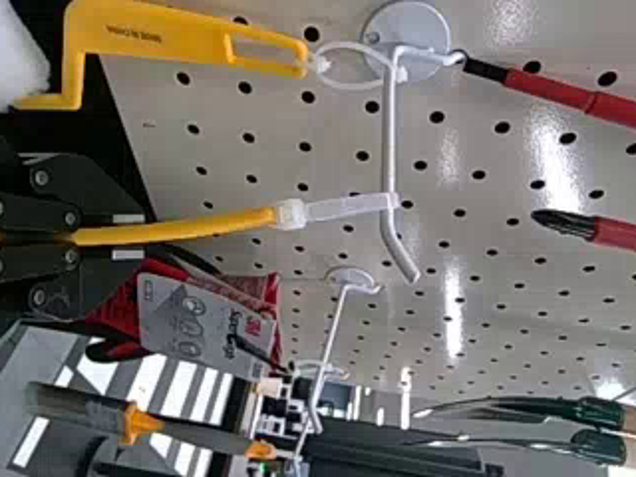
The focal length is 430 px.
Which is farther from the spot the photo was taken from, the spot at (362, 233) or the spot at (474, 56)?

the spot at (362, 233)

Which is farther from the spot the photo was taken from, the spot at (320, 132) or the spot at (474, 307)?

the spot at (474, 307)

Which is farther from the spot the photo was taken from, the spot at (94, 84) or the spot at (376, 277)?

the spot at (376, 277)

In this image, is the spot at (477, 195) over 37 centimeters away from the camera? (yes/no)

no

